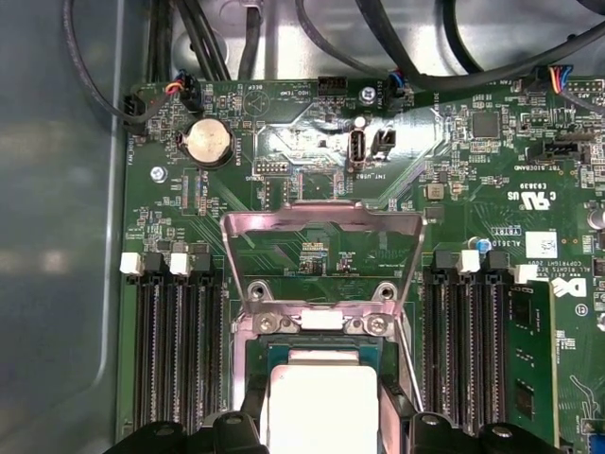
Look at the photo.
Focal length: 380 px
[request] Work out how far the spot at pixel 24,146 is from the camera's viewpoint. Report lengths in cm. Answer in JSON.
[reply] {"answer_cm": 11.4}
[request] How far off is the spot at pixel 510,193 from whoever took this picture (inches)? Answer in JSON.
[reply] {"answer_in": 6.4}
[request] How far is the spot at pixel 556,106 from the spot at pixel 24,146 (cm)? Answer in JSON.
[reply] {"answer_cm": 20.7}
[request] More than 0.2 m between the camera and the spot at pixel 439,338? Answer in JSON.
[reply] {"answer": false}
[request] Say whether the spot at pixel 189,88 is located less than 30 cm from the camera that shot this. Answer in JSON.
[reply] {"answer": true}
